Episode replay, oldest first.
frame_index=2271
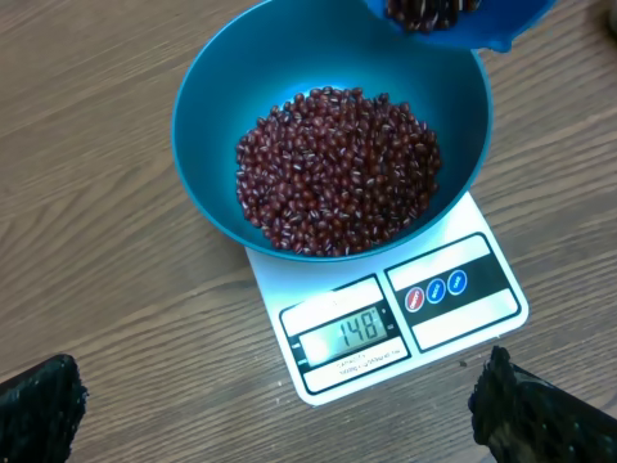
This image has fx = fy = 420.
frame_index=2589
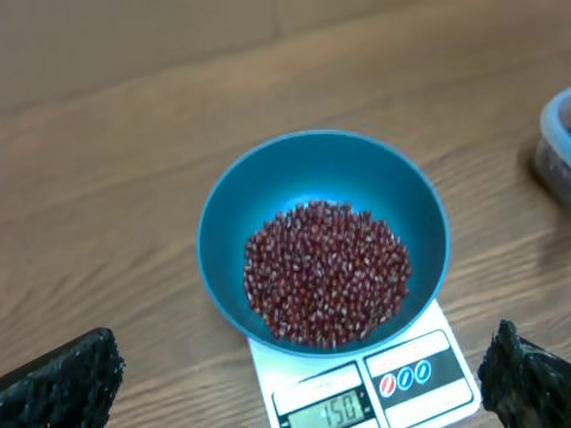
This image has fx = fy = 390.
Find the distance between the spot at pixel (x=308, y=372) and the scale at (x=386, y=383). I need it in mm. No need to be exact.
58 millimeters
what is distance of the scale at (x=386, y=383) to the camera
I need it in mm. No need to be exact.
283 millimeters
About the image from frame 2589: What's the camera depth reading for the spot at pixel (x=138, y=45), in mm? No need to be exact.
479 millimeters
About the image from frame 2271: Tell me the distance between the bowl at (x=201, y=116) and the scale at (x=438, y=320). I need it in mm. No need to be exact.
193 millimeters
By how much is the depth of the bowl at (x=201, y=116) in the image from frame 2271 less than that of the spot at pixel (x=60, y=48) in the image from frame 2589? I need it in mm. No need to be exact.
204 millimeters
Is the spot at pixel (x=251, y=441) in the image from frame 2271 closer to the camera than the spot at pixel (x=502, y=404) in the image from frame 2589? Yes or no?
no
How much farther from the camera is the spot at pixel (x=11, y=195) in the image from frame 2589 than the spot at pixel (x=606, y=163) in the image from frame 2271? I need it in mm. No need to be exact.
123 millimeters
